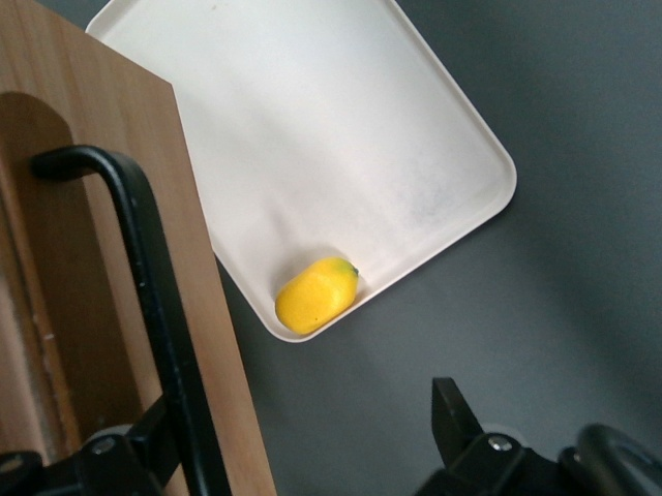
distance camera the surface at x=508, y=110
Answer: 13.1 inches
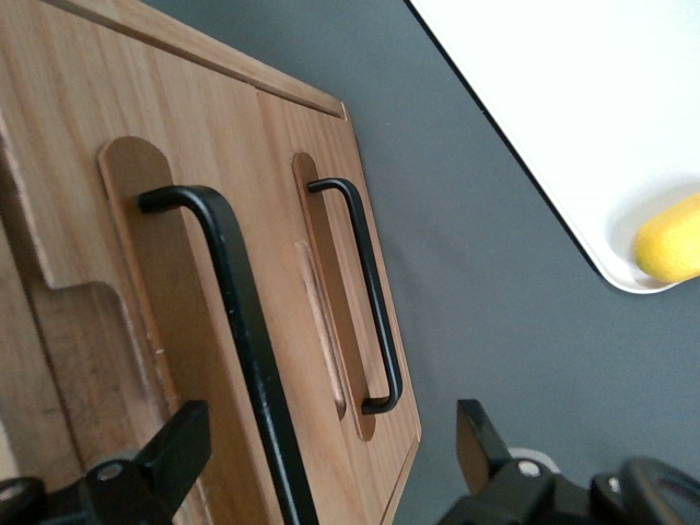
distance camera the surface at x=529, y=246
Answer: 14.5 inches
